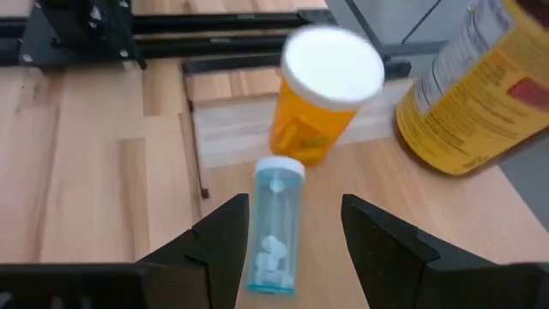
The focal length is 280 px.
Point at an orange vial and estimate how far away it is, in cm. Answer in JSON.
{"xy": [332, 63], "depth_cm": 11.8}
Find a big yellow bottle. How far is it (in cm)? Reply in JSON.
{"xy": [473, 107], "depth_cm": 13.4}
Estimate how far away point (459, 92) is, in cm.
13.7
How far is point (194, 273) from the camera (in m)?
0.05
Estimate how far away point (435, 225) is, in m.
0.16
